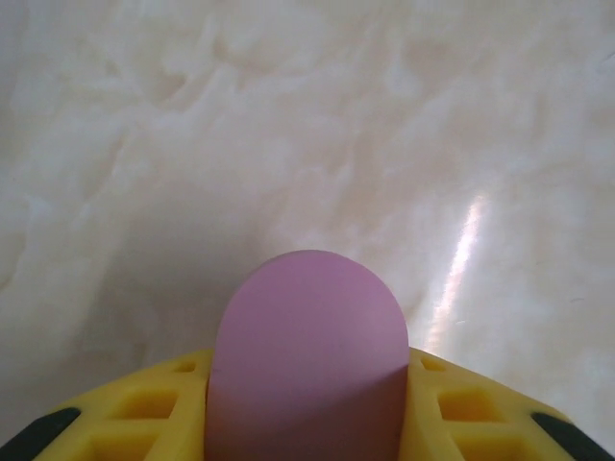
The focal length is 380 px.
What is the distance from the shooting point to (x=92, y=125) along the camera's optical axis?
11.8 centimetres

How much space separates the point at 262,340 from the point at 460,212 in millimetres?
101

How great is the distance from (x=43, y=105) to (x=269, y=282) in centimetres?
9.7

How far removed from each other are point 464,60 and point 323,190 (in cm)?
8.0

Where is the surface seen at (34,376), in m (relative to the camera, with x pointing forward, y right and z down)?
(0.108, -0.077, 0.041)

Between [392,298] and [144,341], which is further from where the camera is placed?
[144,341]

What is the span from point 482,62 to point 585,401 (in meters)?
0.14

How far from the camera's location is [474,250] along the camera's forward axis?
142 mm

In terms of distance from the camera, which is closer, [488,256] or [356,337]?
[356,337]

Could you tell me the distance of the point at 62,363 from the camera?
0.11 meters

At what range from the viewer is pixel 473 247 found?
0.466 feet

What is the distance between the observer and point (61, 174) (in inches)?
4.52

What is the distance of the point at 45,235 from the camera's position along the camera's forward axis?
0.11 meters

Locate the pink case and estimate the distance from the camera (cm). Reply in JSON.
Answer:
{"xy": [310, 356], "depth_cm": 7.3}

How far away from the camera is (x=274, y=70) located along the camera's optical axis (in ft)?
0.43

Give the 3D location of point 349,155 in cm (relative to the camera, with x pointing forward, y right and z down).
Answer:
(13.5, 1.7, -2.8)

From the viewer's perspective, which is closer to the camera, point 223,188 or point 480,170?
point 223,188

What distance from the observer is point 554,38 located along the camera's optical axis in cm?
16.0
